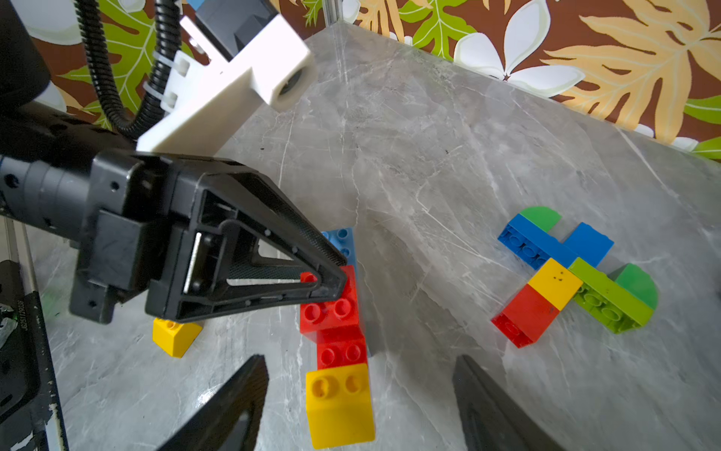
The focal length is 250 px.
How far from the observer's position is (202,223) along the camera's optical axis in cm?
10.8

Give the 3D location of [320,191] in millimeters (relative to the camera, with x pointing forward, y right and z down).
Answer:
(357, -55, -44)

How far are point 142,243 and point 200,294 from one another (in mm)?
33

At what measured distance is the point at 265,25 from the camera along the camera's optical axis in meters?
0.111

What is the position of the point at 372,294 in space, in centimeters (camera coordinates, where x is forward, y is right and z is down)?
(27.6, 1.5, 7.0)

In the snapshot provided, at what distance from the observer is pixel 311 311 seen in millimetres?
136

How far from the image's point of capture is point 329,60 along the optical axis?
543mm

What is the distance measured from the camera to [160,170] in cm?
10.6

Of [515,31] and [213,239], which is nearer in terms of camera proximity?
[213,239]

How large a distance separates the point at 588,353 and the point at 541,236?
0.343 ft

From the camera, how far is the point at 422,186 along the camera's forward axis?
1.136 ft

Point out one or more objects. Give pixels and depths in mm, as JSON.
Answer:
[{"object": "ribbed black hose", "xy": [94, 51], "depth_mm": 133}, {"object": "lego bricks", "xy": [336, 312], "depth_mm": 131}, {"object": "table", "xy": [429, 156], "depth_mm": 374}]

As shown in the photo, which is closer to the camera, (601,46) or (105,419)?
(105,419)

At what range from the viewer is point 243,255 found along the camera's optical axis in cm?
16.3

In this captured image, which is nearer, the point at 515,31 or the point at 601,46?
the point at 601,46

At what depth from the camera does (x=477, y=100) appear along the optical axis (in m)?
0.430

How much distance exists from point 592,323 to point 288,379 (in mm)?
296

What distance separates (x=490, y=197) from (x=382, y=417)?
0.263m
